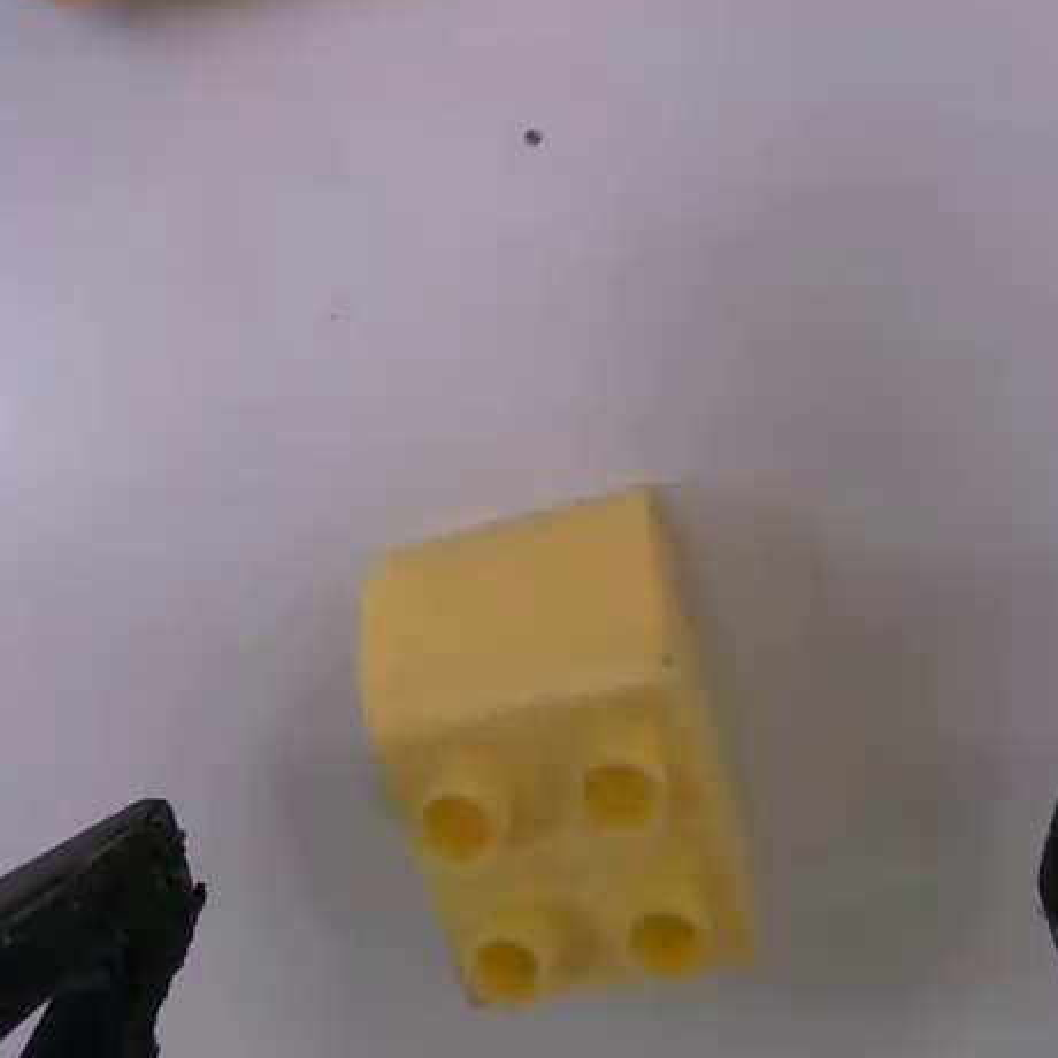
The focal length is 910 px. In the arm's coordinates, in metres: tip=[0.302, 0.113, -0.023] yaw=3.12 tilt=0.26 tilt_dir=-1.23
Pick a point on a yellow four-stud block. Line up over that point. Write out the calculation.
Yellow four-stud block: pixel (527, 619)
Where the gripper would land: (616, 847)
Error right in the picture ≈ -0.009 m
Error up in the picture ≈ 0.026 m
Picture right, in the arm's axes = (cos(yaw), sin(yaw)) = (cos(3.12), sin(3.12)) = (-1.000, 0.022)
Picture up, in the arm's axes = (-sin(yaw), cos(yaw)) = (-0.022, -1.000)
Move = error right × picture right + error up × picture up = -0.009 × (-1.000, 0.022) + 0.026 × (-0.022, -1.000) = (0.008, -0.026) m
Target = tip + move = (0.302, 0.113) + (0.008, -0.026) = (0.310, 0.087) m
Length of the move = √(0.008² + (-0.026)²) = 0.027 m
Already lined up (within 0.02 m)? 0.027 ≥ 0.02, so no
